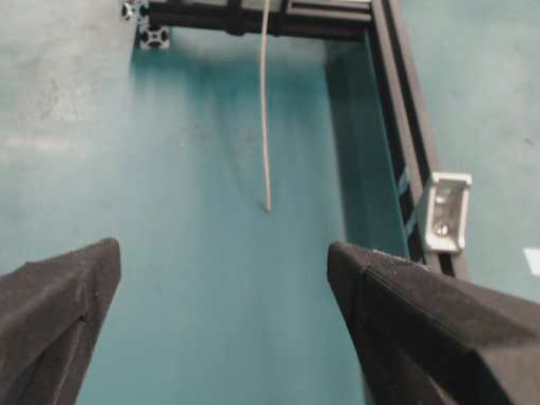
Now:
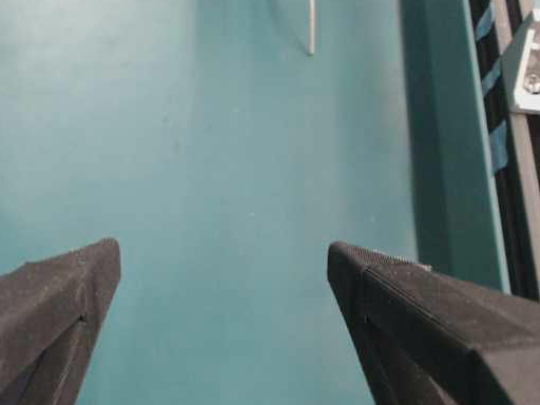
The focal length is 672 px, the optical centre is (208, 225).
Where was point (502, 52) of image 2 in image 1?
[416, 205]
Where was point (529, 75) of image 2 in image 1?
[437, 222]
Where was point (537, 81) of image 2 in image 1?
[444, 227]
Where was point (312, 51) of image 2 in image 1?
[269, 208]
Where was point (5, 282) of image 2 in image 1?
on the gripper
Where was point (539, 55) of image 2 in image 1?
[444, 207]
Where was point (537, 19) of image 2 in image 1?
[436, 180]
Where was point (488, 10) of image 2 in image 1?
[404, 173]
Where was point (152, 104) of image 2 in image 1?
[138, 254]
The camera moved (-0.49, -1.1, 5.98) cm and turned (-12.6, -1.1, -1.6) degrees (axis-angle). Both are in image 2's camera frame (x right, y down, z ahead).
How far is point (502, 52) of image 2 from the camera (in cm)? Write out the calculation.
Same point in image 1: (416, 205)
Lens distortion: small
Corrected for the turn = (416, 205) rotated by (12.6, 1.1, 1.6) degrees = (440, 59)
Shift in x = 440 - 502 = -62 px
Pixels from centre = 440 - 208 = 232 px
Depth = (focal length * move right - pixels from centre * move ahead) / shift = (672 * (-0.49) - 232 * 5.98) / (-62) = (-329.28 - 1387.36) / (-62) = -1716.64 / (-62) = 27.7 cm
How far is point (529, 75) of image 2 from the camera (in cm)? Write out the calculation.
Same point in image 1: (437, 222)
Lens distortion: small
Corrected for the turn = (437, 222) rotated by (12.6, 1.1, 1.6) degrees = (460, 78)
Shift in x = 460 - 529 = -69 px
Pixels from centre = 460 - 208 = 252 px
Depth = (focal length * move right - pixels from centre * move ahead) / shift = (672 * (-0.49) - 252 * 5.98) / (-69) = (-329.28 - 1506.96) / (-69) = -1836.24 / (-69) = 26.6 cm
